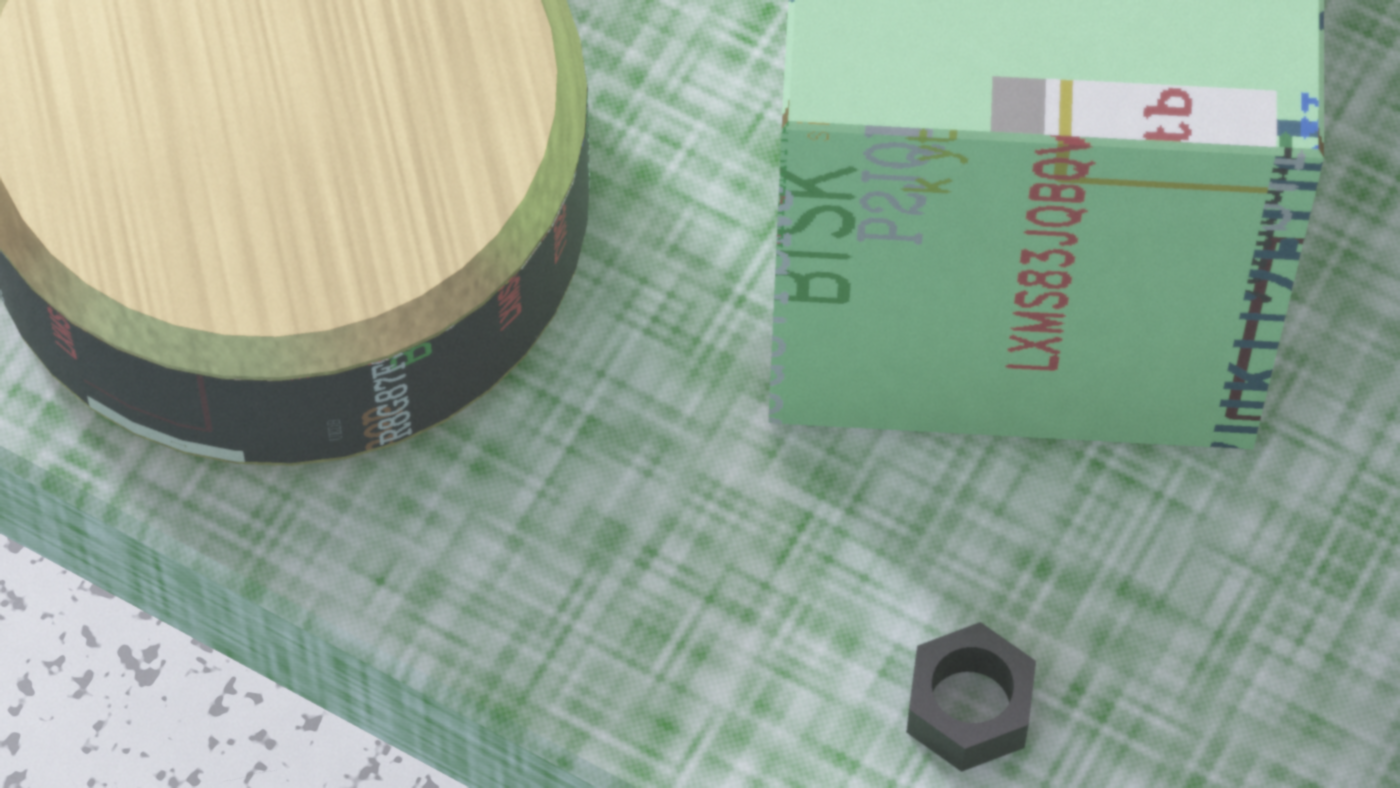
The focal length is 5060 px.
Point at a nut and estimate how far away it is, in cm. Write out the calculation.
Location: (989, 662)
Endpoints: (961, 771), (980, 622)
Size in pixels = √((980 − 961)² + (771 − 622)²) = 150 px
Actual size ≈ 2.0 cm
Distance from the camera = focal length × actual size / size in pixels = 5060 × 2.0 / 150 = 67.5 cm
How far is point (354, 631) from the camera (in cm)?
68.5
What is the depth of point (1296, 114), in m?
0.625
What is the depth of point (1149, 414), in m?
0.689
